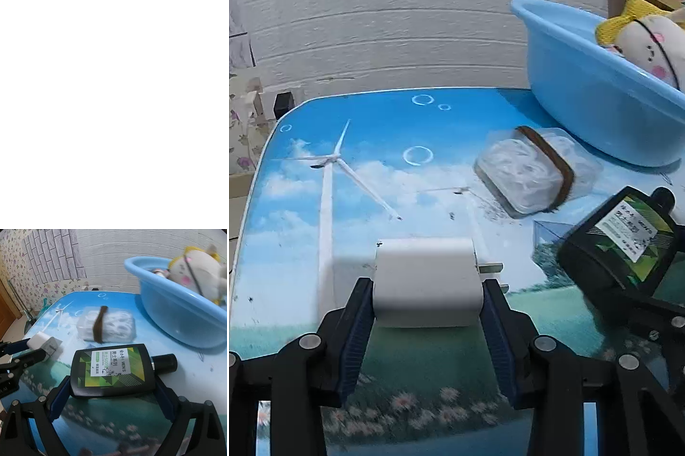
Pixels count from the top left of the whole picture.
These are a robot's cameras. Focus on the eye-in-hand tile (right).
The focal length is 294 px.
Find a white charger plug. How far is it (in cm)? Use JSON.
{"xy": [426, 283], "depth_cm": 11.5}
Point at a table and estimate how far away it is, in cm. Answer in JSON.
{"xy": [309, 225], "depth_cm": 16.6}
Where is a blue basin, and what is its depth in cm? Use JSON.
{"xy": [605, 101], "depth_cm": 17.7}
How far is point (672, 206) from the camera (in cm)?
16.0
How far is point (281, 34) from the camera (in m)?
0.513
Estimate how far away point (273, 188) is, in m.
0.184
